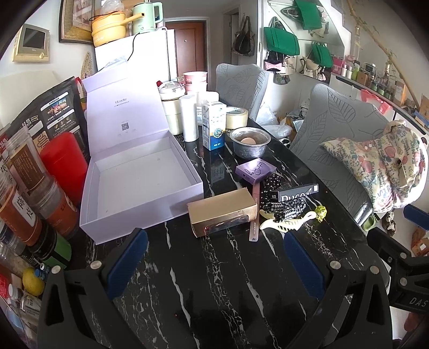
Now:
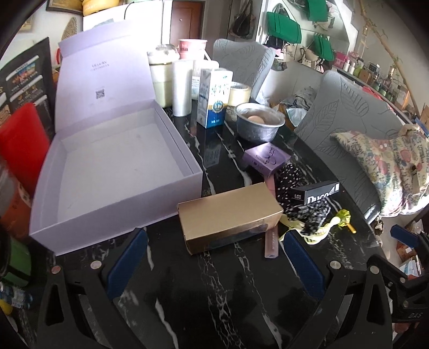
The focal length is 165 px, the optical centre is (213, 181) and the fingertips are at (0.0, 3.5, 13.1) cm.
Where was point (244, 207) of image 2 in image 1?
[230, 203]
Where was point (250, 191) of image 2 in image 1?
[236, 193]
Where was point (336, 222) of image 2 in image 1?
[314, 216]
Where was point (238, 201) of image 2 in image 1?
[227, 200]
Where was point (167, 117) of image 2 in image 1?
[178, 144]
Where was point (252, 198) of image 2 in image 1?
[236, 197]
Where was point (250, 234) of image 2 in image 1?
[237, 223]
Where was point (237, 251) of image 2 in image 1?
[228, 236]
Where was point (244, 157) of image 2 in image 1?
[236, 171]
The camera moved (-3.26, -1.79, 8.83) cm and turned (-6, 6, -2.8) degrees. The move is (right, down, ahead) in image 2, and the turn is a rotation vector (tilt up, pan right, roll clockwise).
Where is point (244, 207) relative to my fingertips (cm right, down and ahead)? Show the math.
In image 1: (230, 203)
Lens distortion: small
With the camera's turn undone = (230, 203) rotated by (6, -6, 2.8) degrees = (212, 186)
Shift in x = 212 - 244 = -32 px
Pixels from centre = 212 - 213 = -1 px
Depth = (focal length · move right - pixels from centre · move ahead) / shift = (165 · (-3.26) - (-1) · 8.83) / (-32) = (-537.9 - (-8.83)) / (-32) = -529.07 / (-32) = 16.5 cm
Right of the camera = (x - centre x) · depth / focal length = (244 - 213) · 16.5 / 165 = 3.1 cm
Down from the camera = (y - centre y) · depth / focal length = (207 - 181) · 16.5 / 165 = 2.6 cm
Offset = (right, down, depth) - fingertips = (3.1, 2.6, 16.5) - (0.0, 3.5, 13.1) = (3.1, -0.9, 3.4) cm
Between the fingers? no
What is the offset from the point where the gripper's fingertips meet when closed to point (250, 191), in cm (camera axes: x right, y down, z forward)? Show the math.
In image 1: (236, 193)
Lens distortion: small
With the camera's turn undone = (236, 193) rotated by (6, -6, 2.8) degrees = (218, 176)
Shift in x = 218 - 250 = -32 px
Pixels from centre = 218 - 213 = 5 px
Depth = (focal length · move right - pixels from centre · move ahead) / shift = (165 · (-3.26) - 5 · 8.83) / (-32) = (-537.9 - 44.15) / (-32) = -582.05 / (-32) = 18.2 cm
Right of the camera = (x - centre x) · depth / focal length = (250 - 213) · 18.2 / 165 = 4.1 cm
Down from the camera = (y - centre y) · depth / focal length = (191 - 181) · 18.2 / 165 = 1.1 cm
Offset = (right, down, depth) - fingertips = (4.1, 1.1, 18.2) - (0.0, 3.5, 13.1) = (4.1, -2.4, 5.1) cm
Between the fingers? no
